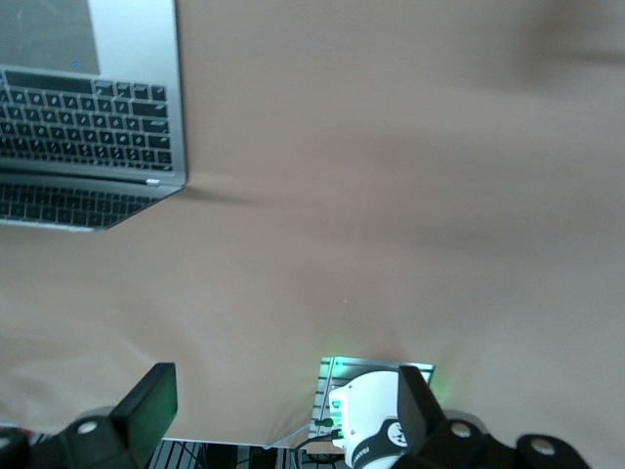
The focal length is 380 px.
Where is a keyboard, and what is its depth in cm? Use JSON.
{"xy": [96, 122], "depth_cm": 44.0}
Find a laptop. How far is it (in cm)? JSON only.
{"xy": [92, 146], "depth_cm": 45.4}
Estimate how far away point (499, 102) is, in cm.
43.8
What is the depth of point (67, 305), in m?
0.582
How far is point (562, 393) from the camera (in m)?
0.686
